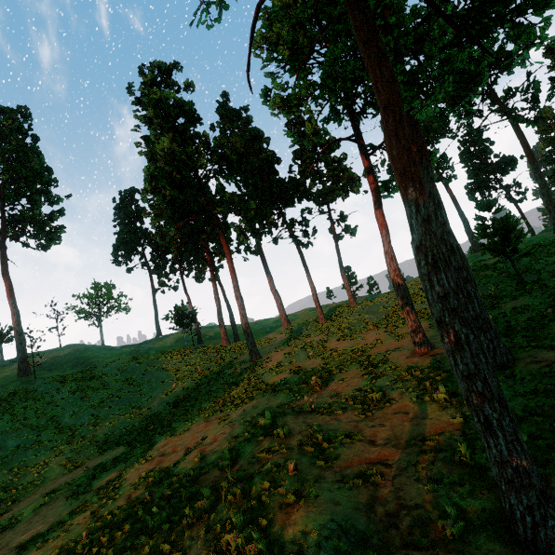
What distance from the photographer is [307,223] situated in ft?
105

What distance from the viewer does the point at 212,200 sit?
36.1 meters

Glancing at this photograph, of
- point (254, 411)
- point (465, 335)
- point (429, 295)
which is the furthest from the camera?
point (254, 411)

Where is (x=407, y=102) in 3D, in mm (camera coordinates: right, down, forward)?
(3256, -4390, 7556)

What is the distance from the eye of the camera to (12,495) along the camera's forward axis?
16.4 meters

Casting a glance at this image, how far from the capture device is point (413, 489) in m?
6.83

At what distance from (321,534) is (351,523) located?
76 centimetres

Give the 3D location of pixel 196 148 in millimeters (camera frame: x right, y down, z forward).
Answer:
(-6775, -10813, 24890)

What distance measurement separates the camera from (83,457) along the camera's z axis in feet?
62.5

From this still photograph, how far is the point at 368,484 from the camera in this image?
7289 mm

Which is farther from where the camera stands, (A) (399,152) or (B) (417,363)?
(B) (417,363)

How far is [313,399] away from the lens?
14811mm

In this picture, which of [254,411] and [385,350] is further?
[385,350]

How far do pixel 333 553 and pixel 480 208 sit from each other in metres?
22.5

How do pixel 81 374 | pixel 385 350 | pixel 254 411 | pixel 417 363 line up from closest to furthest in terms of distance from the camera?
pixel 417 363 → pixel 254 411 → pixel 385 350 → pixel 81 374

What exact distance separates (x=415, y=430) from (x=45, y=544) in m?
13.3

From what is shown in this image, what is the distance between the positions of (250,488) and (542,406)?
7.81 metres

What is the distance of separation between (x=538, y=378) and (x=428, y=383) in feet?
10.3

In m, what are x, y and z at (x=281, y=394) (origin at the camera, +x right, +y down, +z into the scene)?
(0.21, 6.43, 16.39)

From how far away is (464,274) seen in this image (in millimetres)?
10706

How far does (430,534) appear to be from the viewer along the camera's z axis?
18.3ft

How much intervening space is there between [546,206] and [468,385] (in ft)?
118

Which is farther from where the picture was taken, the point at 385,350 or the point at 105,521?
the point at 385,350
